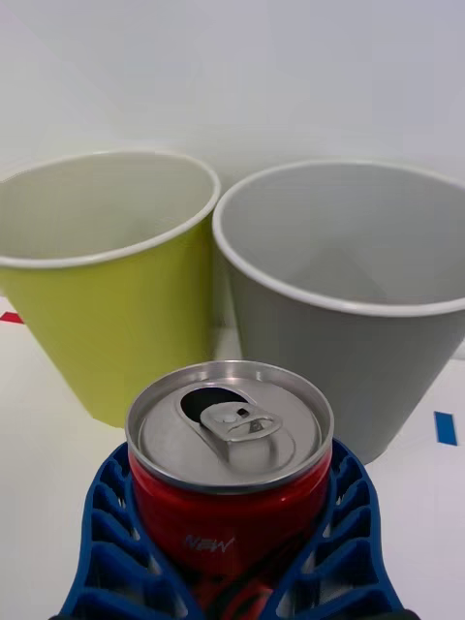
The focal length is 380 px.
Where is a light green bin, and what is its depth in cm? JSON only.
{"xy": [92, 280], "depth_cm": 24.8}
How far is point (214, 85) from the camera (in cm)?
31.9
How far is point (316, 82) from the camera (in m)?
0.302
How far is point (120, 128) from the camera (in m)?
0.361
